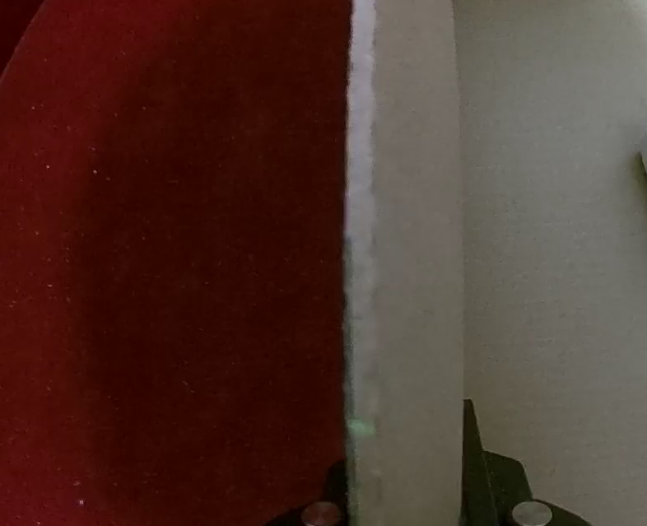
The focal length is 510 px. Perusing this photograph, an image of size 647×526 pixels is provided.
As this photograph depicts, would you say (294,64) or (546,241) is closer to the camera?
(546,241)

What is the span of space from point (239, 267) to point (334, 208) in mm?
39

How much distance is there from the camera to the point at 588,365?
5.43 inches

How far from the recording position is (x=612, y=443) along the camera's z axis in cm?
12.9

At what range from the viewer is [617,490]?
0.410 ft

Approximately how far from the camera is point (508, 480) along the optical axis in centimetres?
8.6

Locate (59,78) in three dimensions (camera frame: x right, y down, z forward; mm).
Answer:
(-156, -104, 249)

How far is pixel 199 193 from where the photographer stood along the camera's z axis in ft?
0.630

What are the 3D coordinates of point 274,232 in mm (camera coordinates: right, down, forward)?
(-17, -11, 177)

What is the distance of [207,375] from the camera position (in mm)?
170

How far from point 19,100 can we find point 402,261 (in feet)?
0.979

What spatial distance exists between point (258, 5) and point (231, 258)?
0.125 metres

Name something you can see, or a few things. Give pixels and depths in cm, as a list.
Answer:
- crimson velvet sofa seat (140, 211): 19.9 cm

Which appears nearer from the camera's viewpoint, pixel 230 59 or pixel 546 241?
pixel 546 241

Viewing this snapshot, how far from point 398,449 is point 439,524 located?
2.2cm

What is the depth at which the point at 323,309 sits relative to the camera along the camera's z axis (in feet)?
0.538

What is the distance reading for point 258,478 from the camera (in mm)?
155

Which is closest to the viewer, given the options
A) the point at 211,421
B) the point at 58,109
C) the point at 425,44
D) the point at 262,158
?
the point at 425,44
